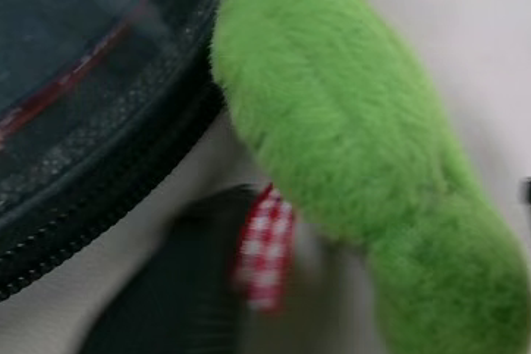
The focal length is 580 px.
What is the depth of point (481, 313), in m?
0.083
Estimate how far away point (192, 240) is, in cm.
8.1
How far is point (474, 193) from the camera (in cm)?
8.9
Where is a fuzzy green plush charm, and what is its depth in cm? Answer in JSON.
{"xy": [361, 175], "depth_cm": 8.5}
